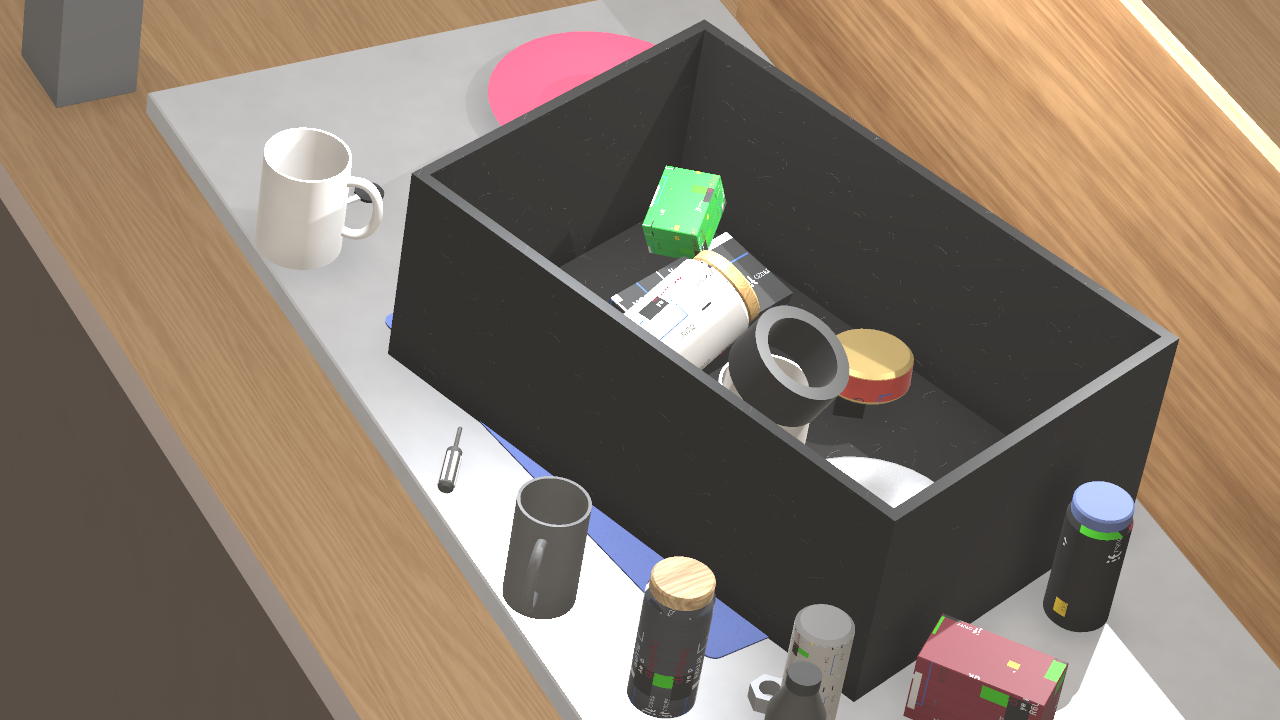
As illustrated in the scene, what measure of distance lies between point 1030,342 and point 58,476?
3.035 ft

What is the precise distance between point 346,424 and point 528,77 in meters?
0.863

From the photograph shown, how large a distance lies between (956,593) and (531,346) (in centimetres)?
45.1

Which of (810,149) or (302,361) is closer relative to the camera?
(810,149)

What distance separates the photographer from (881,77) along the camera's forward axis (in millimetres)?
4921

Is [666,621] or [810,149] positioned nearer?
[666,621]

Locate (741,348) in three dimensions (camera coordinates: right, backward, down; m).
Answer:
(0.094, -4.414, -0.011)

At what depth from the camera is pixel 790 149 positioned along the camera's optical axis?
463.2cm

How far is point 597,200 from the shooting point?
15.323 ft

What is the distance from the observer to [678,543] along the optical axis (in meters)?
4.362

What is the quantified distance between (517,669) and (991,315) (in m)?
1.040

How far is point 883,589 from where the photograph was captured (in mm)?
4195

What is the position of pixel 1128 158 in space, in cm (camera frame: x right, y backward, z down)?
(46.3, -453.9, -19.1)

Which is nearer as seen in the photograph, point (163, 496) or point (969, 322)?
point (163, 496)

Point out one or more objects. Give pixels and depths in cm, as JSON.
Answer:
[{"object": "mug", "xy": [308, 199], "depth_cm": 457.7}, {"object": "box", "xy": [684, 213], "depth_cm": 458.0}]

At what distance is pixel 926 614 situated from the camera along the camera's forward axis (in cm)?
429.3

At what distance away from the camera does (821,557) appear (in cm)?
422.7

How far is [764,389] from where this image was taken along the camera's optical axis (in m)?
4.394
